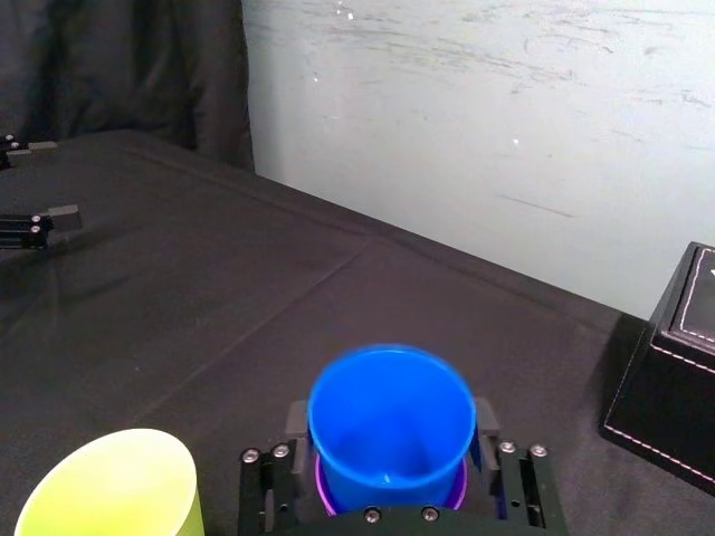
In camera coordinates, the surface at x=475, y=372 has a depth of 13.3 in.
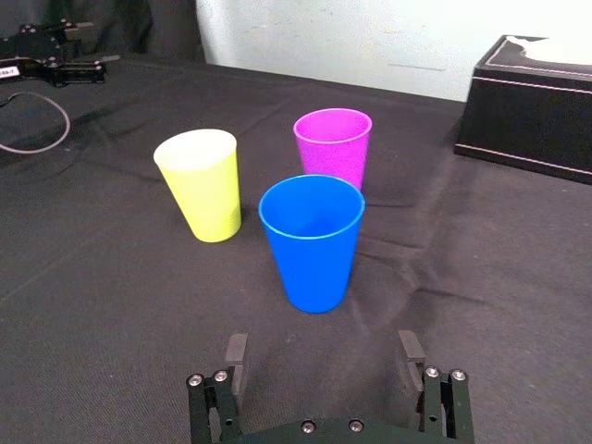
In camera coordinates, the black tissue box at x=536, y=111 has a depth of 13.3 in.
